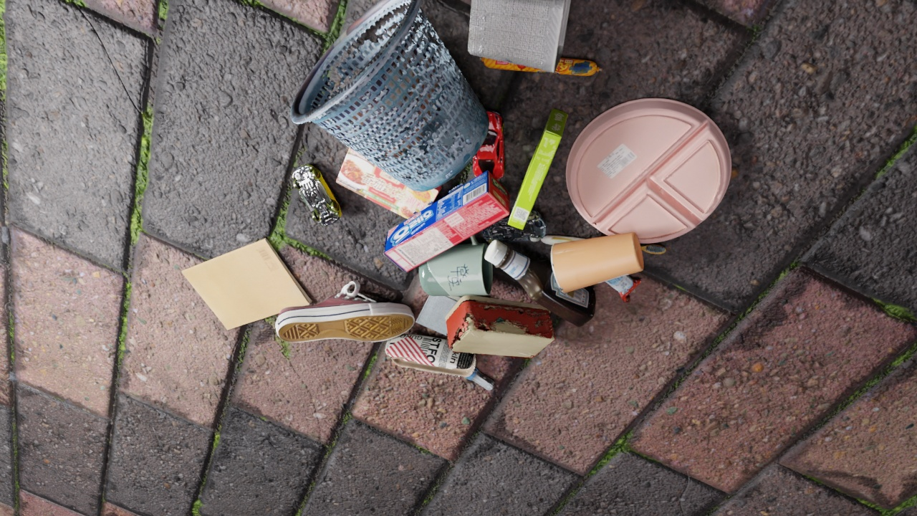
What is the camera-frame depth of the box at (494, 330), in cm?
107.5
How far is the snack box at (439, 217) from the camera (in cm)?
100.5
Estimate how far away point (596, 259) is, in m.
0.946
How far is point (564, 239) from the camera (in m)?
1.011
